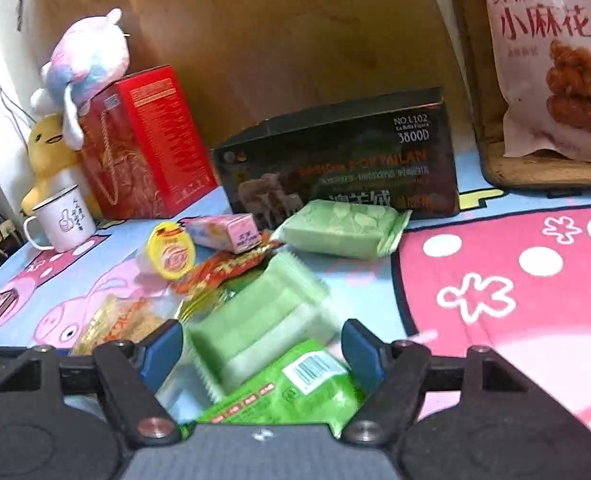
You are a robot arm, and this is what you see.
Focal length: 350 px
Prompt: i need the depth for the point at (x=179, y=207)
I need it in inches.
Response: 17.7 in.

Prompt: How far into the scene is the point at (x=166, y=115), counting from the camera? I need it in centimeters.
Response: 42.1 cm.

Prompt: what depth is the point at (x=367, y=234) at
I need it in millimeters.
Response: 214 mm.

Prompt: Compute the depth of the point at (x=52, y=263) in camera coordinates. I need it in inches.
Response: 17.0 in.

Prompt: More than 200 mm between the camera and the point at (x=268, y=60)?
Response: Yes.

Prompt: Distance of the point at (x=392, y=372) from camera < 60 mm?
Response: No.

